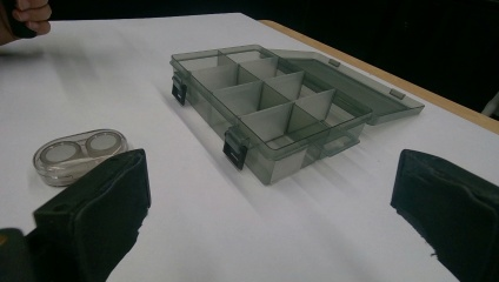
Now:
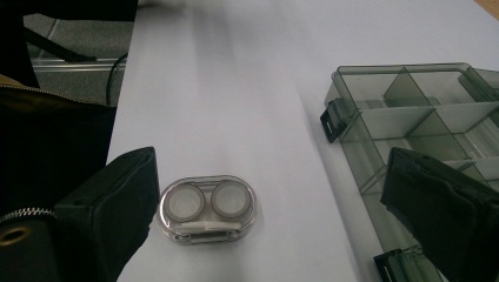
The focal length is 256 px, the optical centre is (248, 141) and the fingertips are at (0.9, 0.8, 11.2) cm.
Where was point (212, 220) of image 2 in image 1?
[86, 157]
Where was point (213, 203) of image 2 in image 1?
[87, 147]
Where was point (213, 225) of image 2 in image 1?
[87, 159]
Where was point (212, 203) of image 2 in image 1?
[87, 147]
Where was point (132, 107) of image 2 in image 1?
out of view
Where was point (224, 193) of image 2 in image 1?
[96, 140]
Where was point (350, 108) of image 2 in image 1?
[184, 73]
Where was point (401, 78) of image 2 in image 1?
[221, 59]
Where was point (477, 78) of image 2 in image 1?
[270, 54]
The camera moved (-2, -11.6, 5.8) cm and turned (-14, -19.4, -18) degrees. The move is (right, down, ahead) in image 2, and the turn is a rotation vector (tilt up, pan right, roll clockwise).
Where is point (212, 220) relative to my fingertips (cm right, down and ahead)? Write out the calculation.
Match in image 1: (86, 157)
Lens distortion: small
Corrected for the turn = (86, 157) rotated by (14, 19.4, 18) degrees = (197, 63)
Shift in y = 63 − 220 = -157 px
Pixels from centre = 63 − 141 = -78 px
Depth = (focal length × move down − pixels from centre × move ahead) ÷ shift = (256 × (-11.6) − (-78) × 5.8) ÷ (-157) = (-2969.6 − (-452.4)) ÷ (-157) = -2517.2 ÷ (-157) = 16.0 cm
Right of the camera = (x − centre x) × depth ÷ focal length = (212 − 248) × 16.0 ÷ 256 = -2.2 cm
Down from the camera = (y − centre y) × depth ÷ focal length = (220 − 141) × 16.0 ÷ 256 = 4.9 cm
Offset = (right, down, depth) − fingertips = (-2.2, 4.9, 16.0) − (0.9, 0.8, 11.2) = (-3.1, 4.1, 4.8) cm
Would the fingertips close on that exact spot? no
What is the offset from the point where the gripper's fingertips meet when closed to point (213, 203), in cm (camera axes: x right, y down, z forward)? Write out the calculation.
Match in image 1: (87, 147)
Lens distortion: small
Corrected for the turn = (87, 147) rotated by (14, 19.4, 18) degrees = (200, 54)
Shift in y = 54 − 203 = -149 px
Pixels from centre = 54 − 141 = -87 px
Depth = (focal length × move down − pixels from centre × move ahead) ÷ shift = (256 × (-11.6) − (-87) × 5.8) ÷ (-149) = (-2969.6 − (-504.6)) ÷ (-149) = -2465 ÷ (-149) = 16.5 cm
Right of the camera = (x − centre x) × depth ÷ focal length = (213 − 248) × 16.5 ÷ 256 = -2.3 cm
Down from the camera = (y − centre y) × depth ÷ focal length = (203 − 141) × 16.5 ÷ 256 = 4.0 cm
Offset = (right, down, depth) − fingertips = (-2.3, 4.0, 16.5) − (0.9, 0.8, 11.2) = (-3.2, 3.2, 5.3) cm
Would the fingertips close on that exact spot? no
